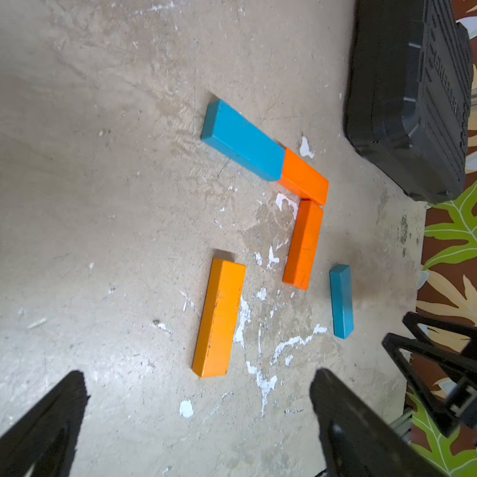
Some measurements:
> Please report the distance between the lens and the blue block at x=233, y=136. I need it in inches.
approximately 8.4 in
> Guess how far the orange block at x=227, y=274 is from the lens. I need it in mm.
approximately 219 mm
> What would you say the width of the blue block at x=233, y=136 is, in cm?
approximately 3.3 cm
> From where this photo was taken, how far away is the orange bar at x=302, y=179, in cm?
approximately 27.9 cm
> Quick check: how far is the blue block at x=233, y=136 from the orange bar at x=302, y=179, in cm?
approximately 10.5 cm
